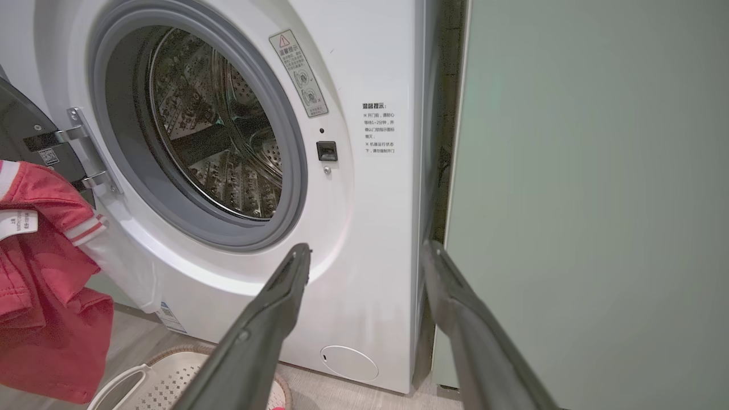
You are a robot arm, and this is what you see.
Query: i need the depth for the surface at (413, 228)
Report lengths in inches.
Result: Close to 12.4in.
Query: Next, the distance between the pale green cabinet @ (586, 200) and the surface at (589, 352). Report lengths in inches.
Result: They're about 9.1in apart.
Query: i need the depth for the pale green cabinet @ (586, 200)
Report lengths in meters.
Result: I'd say 0.250m.
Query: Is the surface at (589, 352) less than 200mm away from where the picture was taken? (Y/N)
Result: N
